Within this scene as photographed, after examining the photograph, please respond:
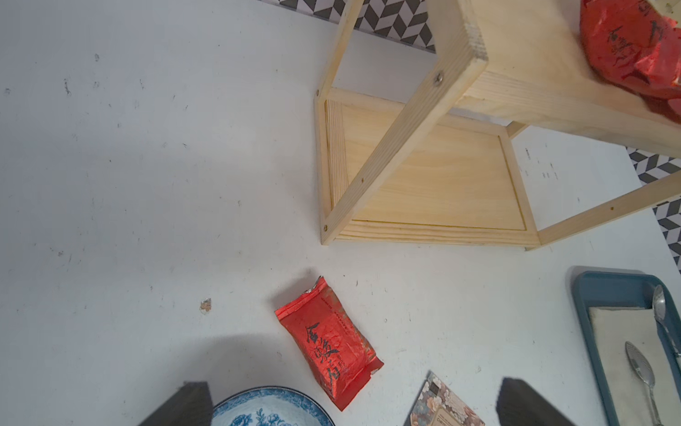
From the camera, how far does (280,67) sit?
0.390 m

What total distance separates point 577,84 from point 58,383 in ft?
1.336

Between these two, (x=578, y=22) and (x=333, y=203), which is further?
(x=333, y=203)

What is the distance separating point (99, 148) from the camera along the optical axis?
0.281 m

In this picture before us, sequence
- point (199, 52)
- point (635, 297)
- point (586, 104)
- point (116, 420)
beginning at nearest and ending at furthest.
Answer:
point (586, 104)
point (116, 420)
point (199, 52)
point (635, 297)

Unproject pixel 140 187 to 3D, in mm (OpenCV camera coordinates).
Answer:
(-187, -22, 282)

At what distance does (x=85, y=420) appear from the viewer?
8.54 inches

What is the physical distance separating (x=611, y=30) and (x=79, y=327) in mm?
432

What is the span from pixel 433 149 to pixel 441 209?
0.081 meters

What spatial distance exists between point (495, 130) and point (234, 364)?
17.76 inches

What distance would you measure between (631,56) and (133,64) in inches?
16.89

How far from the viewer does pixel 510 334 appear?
37.5cm

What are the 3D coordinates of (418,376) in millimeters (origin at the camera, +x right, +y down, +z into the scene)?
(80, 156, 316)

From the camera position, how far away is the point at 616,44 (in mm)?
204

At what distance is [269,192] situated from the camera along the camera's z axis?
32.6 cm

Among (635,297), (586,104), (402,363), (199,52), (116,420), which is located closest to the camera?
(586,104)

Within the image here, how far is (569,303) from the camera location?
0.431 m

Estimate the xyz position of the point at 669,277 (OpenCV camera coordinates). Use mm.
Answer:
(576, 105, 542)

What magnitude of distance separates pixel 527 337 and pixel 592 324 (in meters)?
0.109

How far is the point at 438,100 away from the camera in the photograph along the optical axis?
14.9cm

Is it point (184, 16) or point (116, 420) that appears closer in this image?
point (116, 420)

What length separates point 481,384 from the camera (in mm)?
338

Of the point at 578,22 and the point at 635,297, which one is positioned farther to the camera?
the point at 635,297
